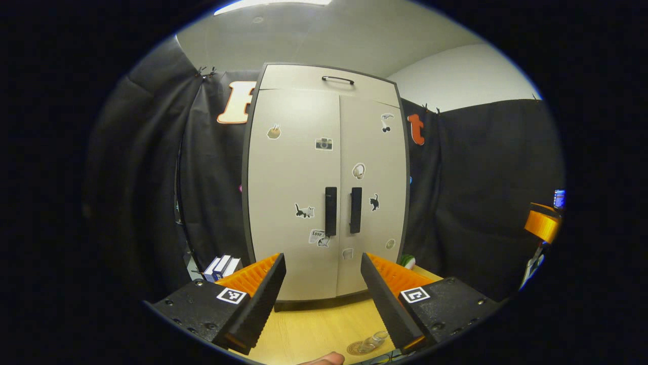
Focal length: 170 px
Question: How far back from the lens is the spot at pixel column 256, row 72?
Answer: about 24.3 in

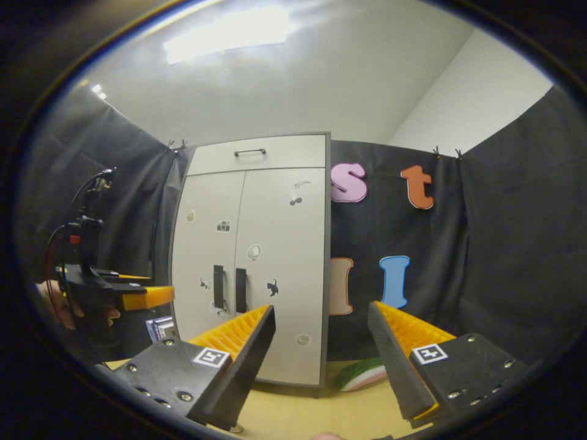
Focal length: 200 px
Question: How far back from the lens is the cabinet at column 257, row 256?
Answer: about 21.2 in

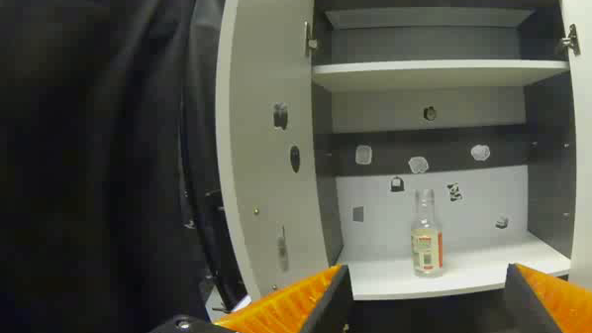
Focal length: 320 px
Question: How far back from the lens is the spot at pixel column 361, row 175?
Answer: about 29.7 in

